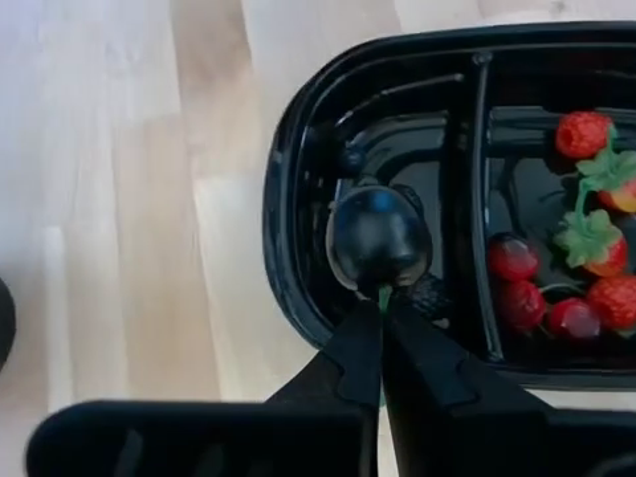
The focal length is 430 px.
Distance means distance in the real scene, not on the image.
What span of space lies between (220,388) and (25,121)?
0.694 ft

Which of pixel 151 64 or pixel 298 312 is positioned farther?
pixel 151 64

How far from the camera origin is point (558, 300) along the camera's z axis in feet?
0.647

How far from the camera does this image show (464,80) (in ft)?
0.654

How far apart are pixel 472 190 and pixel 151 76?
20.9cm

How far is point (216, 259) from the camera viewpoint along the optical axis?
9.30 inches

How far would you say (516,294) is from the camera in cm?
18.8

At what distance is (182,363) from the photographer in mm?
225

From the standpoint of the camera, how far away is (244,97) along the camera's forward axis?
259 millimetres

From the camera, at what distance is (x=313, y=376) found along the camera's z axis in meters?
0.066

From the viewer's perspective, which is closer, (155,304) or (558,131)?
(558,131)

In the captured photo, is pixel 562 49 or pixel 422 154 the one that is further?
pixel 422 154

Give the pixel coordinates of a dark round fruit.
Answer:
[376,239]

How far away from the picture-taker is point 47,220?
0.259m

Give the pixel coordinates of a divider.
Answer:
(482, 199)

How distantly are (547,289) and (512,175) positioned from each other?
6.1 centimetres

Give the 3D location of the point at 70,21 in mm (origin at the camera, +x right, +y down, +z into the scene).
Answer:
(-165, -145, 294)

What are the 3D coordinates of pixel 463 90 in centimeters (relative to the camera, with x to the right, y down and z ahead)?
(6.9, -7.0, 19.9)

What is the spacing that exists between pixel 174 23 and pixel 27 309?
195 mm
